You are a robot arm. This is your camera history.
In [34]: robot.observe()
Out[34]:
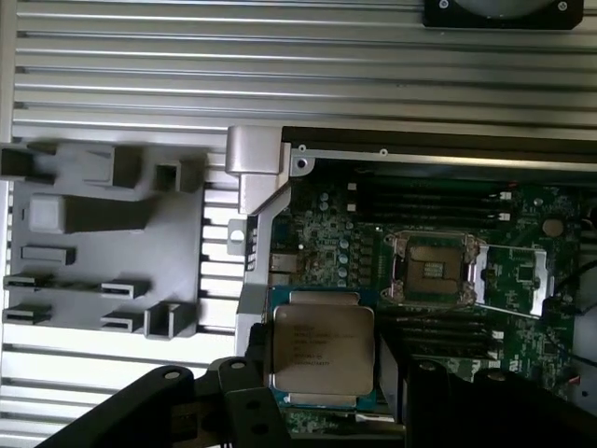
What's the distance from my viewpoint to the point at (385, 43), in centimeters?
39.3
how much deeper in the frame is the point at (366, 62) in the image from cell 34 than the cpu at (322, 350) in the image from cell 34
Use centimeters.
25.5
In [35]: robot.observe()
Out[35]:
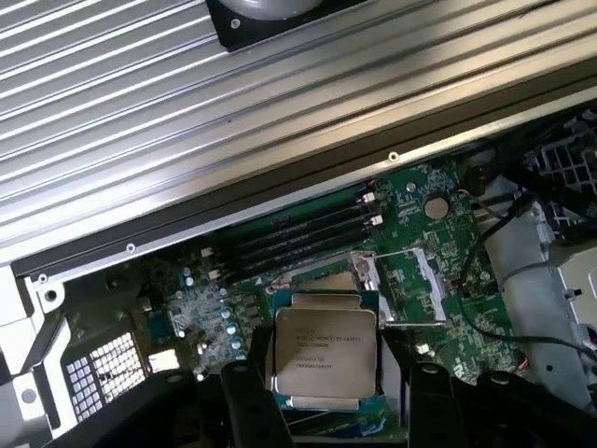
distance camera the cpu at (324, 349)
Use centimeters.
13.9
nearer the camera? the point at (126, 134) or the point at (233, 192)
point at (233, 192)
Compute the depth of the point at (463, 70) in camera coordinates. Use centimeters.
34.2
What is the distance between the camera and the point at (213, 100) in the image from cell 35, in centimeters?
36.0
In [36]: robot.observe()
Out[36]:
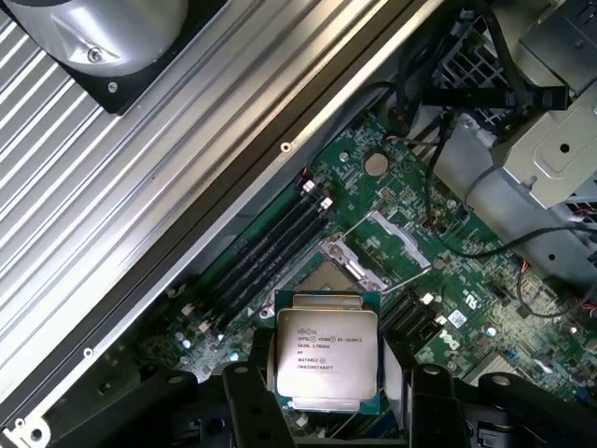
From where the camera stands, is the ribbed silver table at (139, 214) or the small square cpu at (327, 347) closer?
small square cpu
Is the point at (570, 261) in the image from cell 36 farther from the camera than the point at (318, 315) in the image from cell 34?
yes
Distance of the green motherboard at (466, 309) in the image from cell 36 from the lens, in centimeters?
31.6
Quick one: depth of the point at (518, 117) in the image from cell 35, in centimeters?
17.1
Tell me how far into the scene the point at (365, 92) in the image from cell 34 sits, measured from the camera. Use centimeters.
39.4
